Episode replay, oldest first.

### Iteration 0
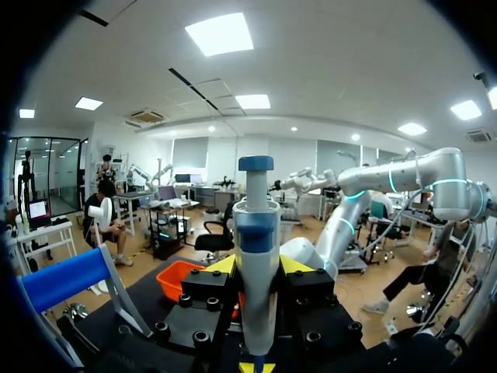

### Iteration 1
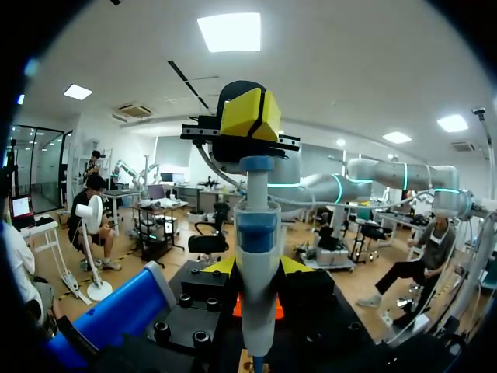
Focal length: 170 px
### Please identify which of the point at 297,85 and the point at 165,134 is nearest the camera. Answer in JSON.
{"value": "point at 297,85"}

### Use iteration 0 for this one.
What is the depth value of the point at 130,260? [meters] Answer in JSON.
{"value_m": 1.65}

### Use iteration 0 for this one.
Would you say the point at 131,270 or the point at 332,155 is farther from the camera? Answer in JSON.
{"value": "point at 332,155"}

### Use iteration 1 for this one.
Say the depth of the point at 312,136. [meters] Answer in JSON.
{"value_m": 4.22}

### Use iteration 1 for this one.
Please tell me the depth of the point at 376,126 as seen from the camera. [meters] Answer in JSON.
{"value_m": 2.67}

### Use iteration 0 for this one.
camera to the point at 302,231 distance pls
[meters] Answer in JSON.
{"value_m": 3.55}

